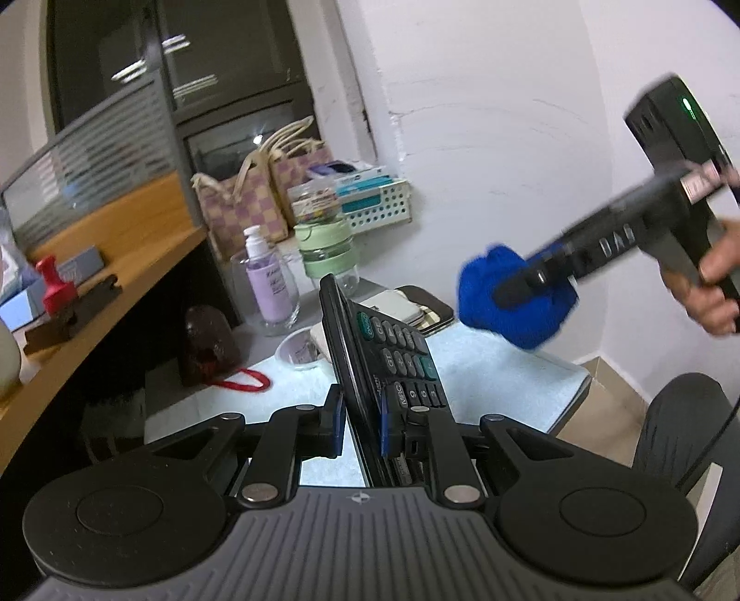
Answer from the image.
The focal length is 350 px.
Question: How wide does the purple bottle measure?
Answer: About 1.9 in.

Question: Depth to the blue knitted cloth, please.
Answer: About 8.3 in.

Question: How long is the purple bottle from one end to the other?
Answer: About 5.6 in.

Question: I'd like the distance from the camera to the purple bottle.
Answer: About 17.8 in.

